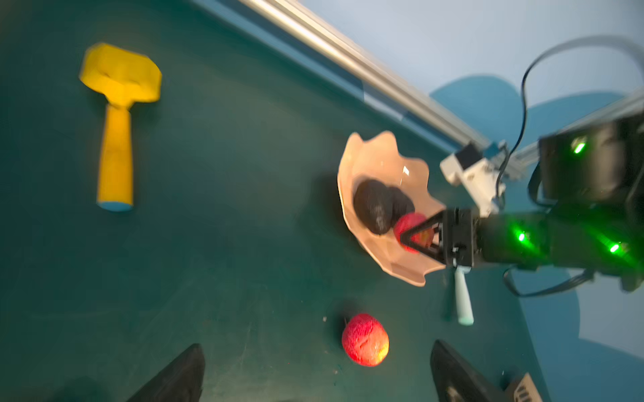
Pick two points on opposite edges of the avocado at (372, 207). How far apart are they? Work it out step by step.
True span: about 7.5 cm
Endpoints: (371, 231), (374, 180)
Span in the image = sqrt((374 - 371)^2 + (231 - 180)^2) = 51 px
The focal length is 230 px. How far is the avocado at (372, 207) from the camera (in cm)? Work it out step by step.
Distance from the camera = focal length * true span / span in the image = 230 * 7.5 / 51 = 33.8 cm
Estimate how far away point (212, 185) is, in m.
0.277
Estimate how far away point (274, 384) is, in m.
0.245
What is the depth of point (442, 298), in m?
0.425
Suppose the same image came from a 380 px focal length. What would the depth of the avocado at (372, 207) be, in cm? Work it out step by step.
Distance from the camera = focal length * true span / span in the image = 380 * 7.5 / 51 = 55.9 cm
